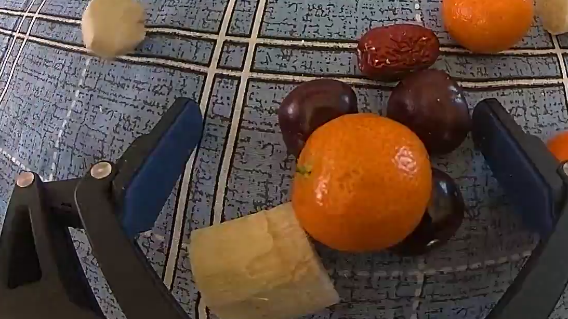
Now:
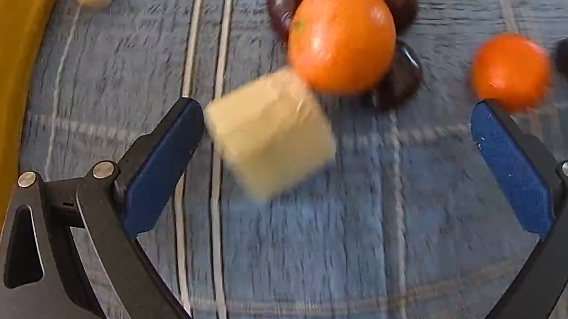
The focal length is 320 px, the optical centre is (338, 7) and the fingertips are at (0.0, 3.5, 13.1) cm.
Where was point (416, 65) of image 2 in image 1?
[457, 196]
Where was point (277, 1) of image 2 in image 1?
[290, 111]
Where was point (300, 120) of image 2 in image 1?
[296, 276]
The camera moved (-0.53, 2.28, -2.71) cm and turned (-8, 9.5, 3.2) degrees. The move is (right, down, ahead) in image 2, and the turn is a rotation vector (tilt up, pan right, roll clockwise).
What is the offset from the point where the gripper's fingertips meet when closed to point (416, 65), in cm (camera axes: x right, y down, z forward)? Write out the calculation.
Same point in image 1: (457, 196)
Lens distortion: too large to triangulate
Depth by eye: about 11.6 cm
Right of the camera = (x - centre x) * depth / focal length = (416 - 338) * 11.6 / 320 = 2.8 cm
Down from the camera = (y - centre y) * depth / focal length = (65 - 7) * 11.6 / 320 = 2.1 cm
Offset = (right, down, depth) - fingertips = (2.8, 2.1, 11.6) - (0.0, 3.5, 13.1) = (2.8, -1.4, -1.5) cm
Between the fingers? maybe
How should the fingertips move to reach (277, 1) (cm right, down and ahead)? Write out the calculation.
Same point in image 1: (290, 111)
Lens distortion: small
Corrected for the turn = (290, 111) rotated by (8, -9.5, -3.2) degrees = (241, 70)
Parallax in y = 70 - 1 = 69 px
Pixels from centre = 70 - 7 = 63 px
Depth = (focal length * move down - pixels from centre * move ahead) / parallax = (320 * 2.28 - 63 * (-2.71)) / 69 = (729.6 - (-170.73)) / 69 = 900.33 / 69 = 13.0 cm
Right of the camera = (x - centre x) * depth / focal length = (277 - 338) * 13.0 / 320 = -2.5 cm
Down from the camera = (y - centre y) * depth / focal length = (1 - 7) * 13.0 / 320 = -0.2 cm
Offset = (right, down, depth) - fingertips = (-2.5, -0.2, 13.0) - (0.0, 3.5, 13.1) = (-2.5, -3.7, -0.1) cm
Between the fingers? no
